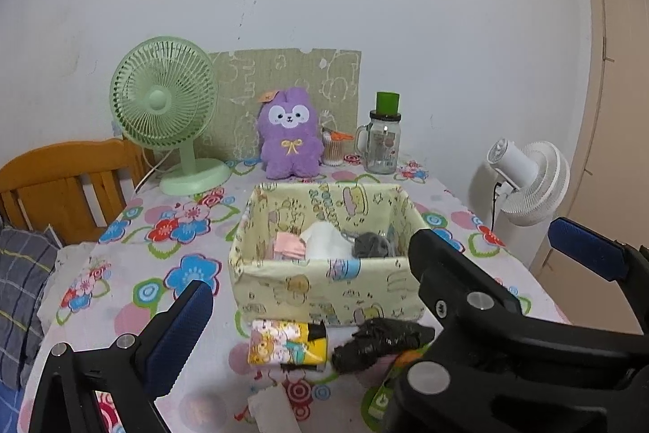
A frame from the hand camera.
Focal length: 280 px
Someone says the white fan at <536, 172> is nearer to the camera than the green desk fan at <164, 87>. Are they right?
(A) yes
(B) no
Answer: (B)
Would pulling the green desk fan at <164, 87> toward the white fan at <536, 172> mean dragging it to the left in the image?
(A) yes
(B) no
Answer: (B)
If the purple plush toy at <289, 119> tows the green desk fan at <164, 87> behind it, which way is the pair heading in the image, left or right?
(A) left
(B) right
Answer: (B)
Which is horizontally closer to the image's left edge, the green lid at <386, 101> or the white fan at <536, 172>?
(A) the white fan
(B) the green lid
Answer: (B)
